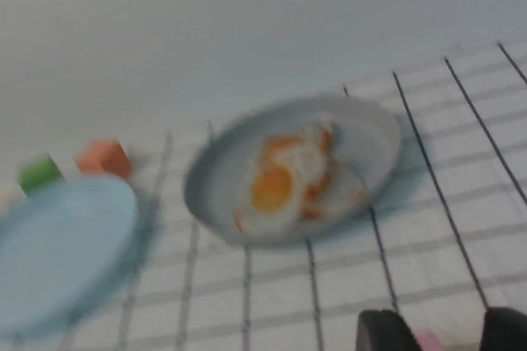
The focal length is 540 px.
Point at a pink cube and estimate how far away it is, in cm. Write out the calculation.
Location: (103, 158)
Edges: (80, 153), (129, 160)
Apparent span = √((129 - 80)² + (160 - 153)²) = 49 px
Real span ≈ 5.1 cm
Distance from the camera = focal length × real span / apparent span = 540 × 5.1 / 49 = 56.2 cm
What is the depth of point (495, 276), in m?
0.325
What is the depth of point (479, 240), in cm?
35.0
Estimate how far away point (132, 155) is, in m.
0.614
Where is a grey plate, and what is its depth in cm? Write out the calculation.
Location: (367, 134)
Edges: (193, 215), (398, 125)
Apparent span = √((398 - 193)² + (215 - 125)²) = 224 px
Real span ≈ 18.4 cm
Distance from the camera = focal length × real span / apparent span = 540 × 18.4 / 224 = 44.4 cm
